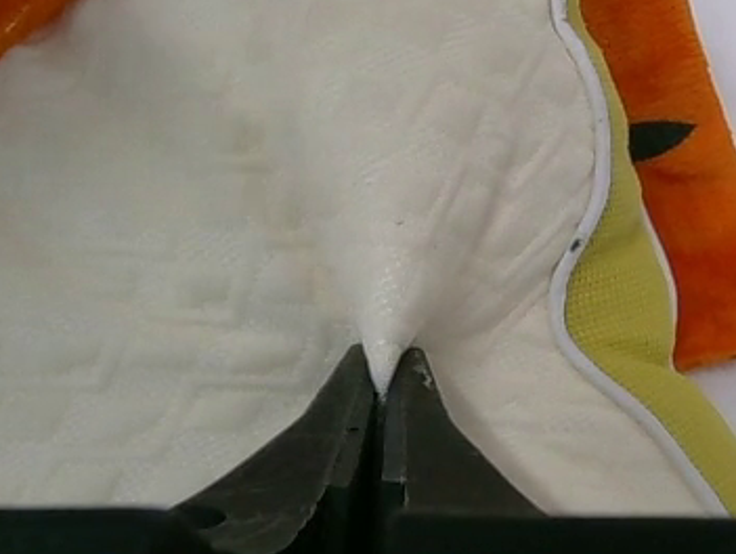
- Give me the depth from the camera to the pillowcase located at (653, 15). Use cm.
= 24.1
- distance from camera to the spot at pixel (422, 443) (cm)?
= 9.7
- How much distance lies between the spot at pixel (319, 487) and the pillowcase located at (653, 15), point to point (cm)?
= 20.6
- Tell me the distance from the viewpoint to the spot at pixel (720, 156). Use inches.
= 9.9
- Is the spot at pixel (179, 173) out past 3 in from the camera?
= Yes
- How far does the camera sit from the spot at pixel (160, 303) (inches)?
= 6.3
